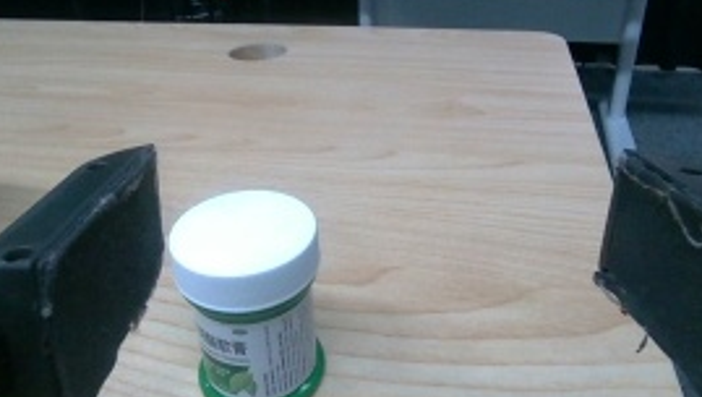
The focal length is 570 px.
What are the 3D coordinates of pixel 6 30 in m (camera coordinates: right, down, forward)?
(-0.362, -0.177, 0.565)

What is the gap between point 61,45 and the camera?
20.07 inches

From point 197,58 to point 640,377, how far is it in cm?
39.6

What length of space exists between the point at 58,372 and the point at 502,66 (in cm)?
40.6

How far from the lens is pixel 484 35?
0.499m

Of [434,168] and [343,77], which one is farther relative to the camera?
[343,77]

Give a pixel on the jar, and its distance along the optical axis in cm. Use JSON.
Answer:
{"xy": [246, 299], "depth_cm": 14.3}

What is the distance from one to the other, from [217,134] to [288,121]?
0.045 meters

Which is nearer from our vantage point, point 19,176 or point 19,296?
point 19,296

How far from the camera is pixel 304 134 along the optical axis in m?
0.334

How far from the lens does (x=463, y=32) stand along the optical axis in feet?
1.660

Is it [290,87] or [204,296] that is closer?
[204,296]

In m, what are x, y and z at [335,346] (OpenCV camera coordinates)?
(-0.005, 0.048, 0.192)

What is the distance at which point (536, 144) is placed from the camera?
31.5 centimetres

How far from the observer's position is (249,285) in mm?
141

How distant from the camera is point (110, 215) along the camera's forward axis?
78 mm

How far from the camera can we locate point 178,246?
150mm

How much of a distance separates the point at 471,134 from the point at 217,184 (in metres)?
0.146
